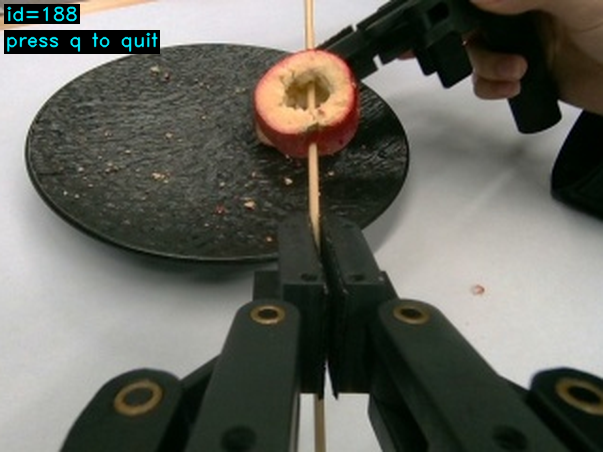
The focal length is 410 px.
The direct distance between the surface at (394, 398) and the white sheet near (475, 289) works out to 0.15 meters.
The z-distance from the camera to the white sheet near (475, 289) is 0.20 meters.
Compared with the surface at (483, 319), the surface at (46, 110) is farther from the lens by 0.03 meters.
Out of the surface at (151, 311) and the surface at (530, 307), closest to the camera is the surface at (151, 311).
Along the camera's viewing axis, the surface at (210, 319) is 0.17 meters out.
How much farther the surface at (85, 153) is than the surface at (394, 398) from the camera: 0.14 meters.
